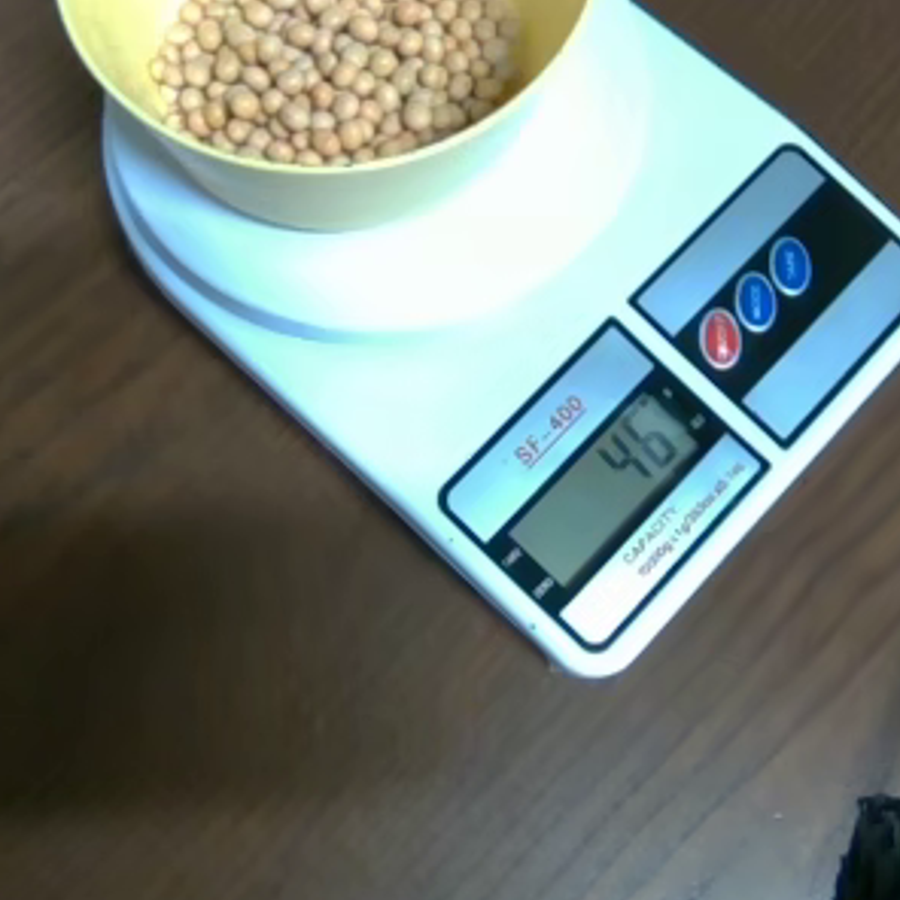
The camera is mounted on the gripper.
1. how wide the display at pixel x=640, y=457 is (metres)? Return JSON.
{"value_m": 0.019}
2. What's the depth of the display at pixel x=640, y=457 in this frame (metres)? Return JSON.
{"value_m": 0.248}
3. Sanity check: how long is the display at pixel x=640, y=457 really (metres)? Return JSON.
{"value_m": 0.053}
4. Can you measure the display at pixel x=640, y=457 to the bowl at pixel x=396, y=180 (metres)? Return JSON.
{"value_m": 0.093}
